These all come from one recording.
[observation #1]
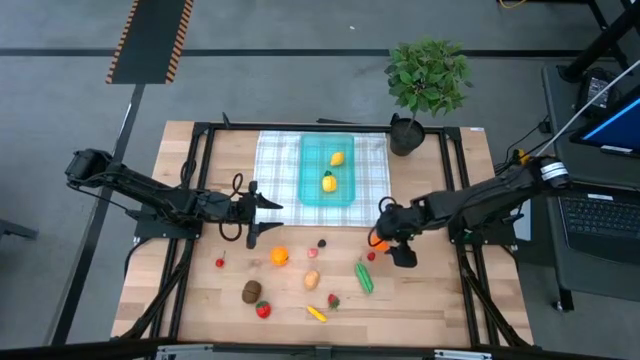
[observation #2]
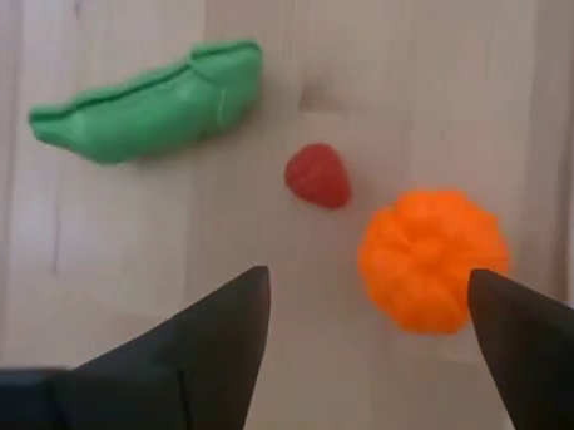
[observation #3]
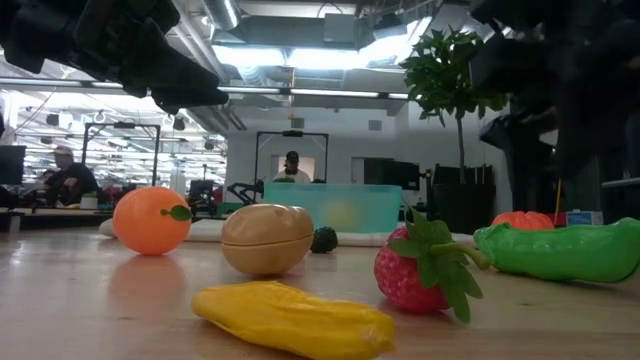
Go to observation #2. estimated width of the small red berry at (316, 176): 3 centimetres.
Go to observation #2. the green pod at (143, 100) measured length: 9 centimetres.
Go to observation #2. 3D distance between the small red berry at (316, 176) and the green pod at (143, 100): 7 centimetres.
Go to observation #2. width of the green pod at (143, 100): 3 centimetres.
